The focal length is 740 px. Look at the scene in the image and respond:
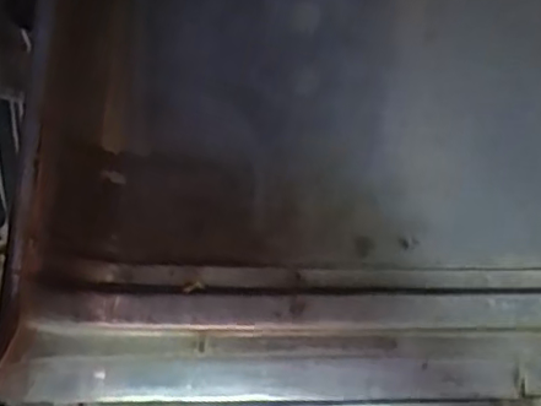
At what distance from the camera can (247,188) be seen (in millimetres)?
637

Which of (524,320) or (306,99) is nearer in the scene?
(524,320)

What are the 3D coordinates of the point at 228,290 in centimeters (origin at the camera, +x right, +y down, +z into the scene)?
(-3.4, 7.2, 60.2)

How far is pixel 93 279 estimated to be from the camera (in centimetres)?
57.5

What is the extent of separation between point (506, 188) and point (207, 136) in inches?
10.44

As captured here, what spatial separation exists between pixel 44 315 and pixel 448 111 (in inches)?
15.27

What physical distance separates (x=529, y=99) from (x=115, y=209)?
380 millimetres

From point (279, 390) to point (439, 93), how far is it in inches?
11.85

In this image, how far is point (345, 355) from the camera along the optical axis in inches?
23.75

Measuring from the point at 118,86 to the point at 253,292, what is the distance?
0.21 meters

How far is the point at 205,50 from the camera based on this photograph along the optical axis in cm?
65.7

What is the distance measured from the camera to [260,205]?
0.63m

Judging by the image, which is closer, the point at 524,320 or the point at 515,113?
the point at 524,320

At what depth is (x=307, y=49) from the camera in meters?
0.66

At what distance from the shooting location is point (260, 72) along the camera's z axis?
0.65m

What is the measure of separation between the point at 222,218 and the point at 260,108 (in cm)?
10.9

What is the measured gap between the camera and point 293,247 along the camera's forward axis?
621 mm

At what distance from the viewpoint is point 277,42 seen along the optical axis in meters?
0.66

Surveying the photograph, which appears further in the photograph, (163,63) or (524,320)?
(163,63)

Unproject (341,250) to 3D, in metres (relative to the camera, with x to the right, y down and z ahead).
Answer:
(0.060, 0.041, 0.621)

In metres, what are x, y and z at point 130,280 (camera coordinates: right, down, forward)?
(-0.112, 0.062, 0.591)
